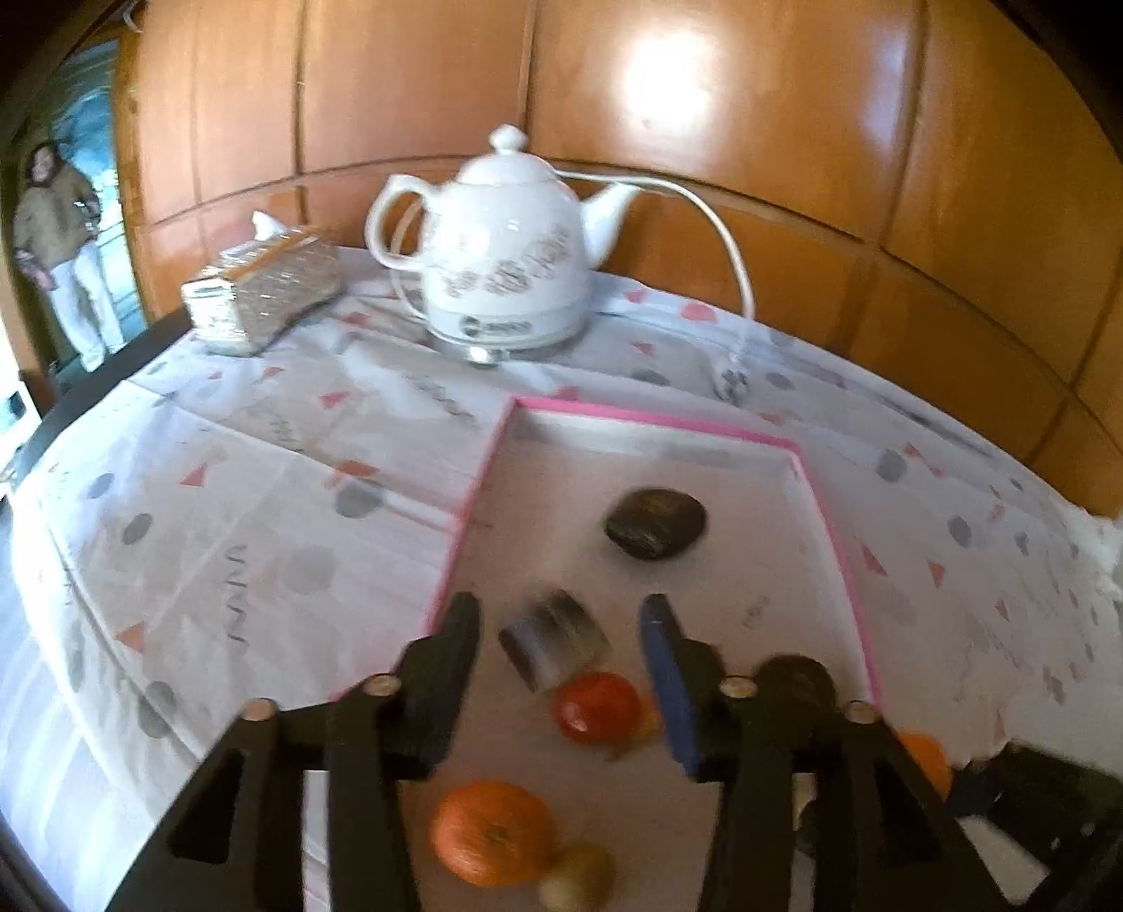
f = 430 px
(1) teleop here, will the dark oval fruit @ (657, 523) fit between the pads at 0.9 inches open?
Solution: No.
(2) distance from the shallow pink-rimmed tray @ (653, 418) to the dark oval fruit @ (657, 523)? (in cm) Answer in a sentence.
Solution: Going straight from the shallow pink-rimmed tray @ (653, 418) to the dark oval fruit @ (657, 523) covers 8.3 centimeters.
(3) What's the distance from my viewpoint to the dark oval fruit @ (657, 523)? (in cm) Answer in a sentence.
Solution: The dark oval fruit @ (657, 523) lies at roughly 18.9 centimeters from the camera.
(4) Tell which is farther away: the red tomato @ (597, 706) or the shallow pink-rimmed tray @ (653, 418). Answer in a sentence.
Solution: Of the red tomato @ (597, 706) and the shallow pink-rimmed tray @ (653, 418), the one farther from the camera is the shallow pink-rimmed tray.
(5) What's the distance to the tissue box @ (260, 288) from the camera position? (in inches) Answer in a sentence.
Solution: The tissue box @ (260, 288) appears at a camera distance of 12.5 inches.
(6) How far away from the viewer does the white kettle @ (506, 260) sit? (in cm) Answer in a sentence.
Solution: The white kettle @ (506, 260) lies at roughly 27.8 centimeters from the camera.
